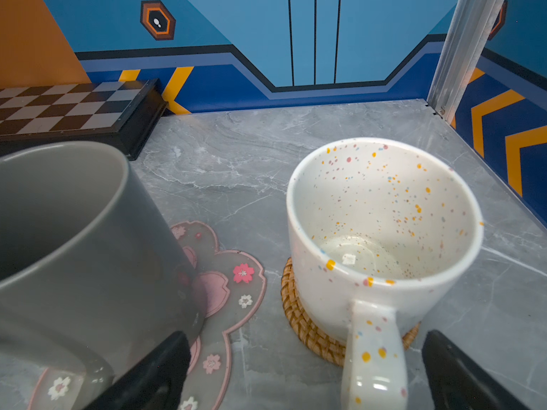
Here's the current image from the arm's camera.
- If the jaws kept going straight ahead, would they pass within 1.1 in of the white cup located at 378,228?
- no
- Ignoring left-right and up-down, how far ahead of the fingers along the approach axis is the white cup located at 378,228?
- Something like 3.7 in.
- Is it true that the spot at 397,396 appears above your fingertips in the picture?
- No.
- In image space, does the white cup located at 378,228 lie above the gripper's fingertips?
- Yes.
